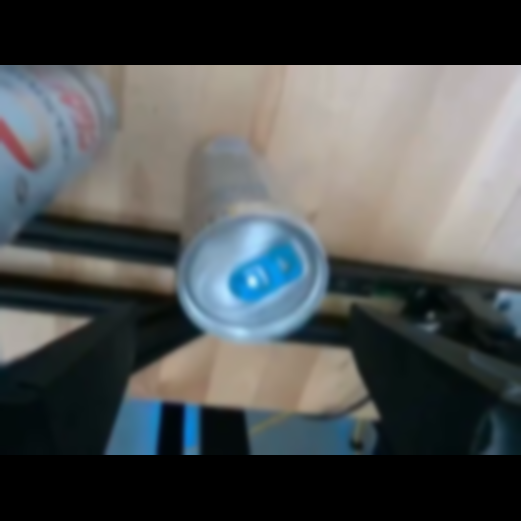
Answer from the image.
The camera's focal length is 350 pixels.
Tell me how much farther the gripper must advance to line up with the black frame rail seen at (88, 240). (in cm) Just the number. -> 13.9
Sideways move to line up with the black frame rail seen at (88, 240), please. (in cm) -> 9.9 left
